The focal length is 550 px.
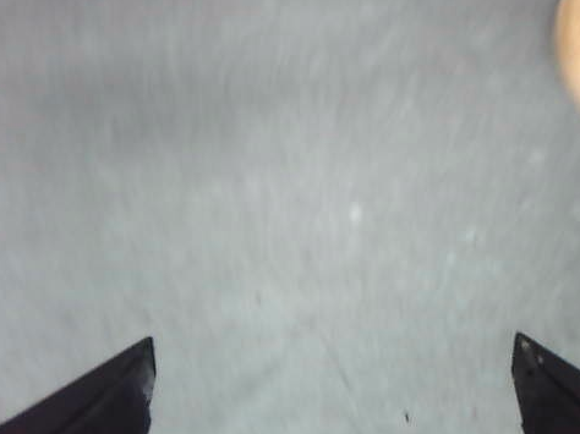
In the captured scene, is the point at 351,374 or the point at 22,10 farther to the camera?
the point at 22,10

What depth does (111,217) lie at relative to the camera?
14.93 inches

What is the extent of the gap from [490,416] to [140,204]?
10.56 inches

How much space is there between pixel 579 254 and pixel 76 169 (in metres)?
0.337

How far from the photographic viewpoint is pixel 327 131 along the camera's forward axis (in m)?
0.371

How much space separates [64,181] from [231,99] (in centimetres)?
12.3

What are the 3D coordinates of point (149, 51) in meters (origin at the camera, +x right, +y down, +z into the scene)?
(-0.093, -0.110, 0.383)

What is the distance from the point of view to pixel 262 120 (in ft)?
1.230

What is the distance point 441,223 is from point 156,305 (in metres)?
0.196

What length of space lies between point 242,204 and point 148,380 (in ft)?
0.837

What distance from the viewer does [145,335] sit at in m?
0.373

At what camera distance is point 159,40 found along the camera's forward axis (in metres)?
0.382

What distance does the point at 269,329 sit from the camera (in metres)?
0.368

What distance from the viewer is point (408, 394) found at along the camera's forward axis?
0.358m

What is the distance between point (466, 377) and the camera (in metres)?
0.356

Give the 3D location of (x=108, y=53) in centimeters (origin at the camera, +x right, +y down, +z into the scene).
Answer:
(-12.0, -10.9, 38.5)

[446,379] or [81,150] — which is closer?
[446,379]

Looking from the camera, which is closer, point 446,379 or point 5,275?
point 446,379

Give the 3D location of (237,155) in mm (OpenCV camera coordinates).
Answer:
(-34, -41, 375)

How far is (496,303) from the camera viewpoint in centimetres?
35.7

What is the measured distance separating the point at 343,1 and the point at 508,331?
24.6cm
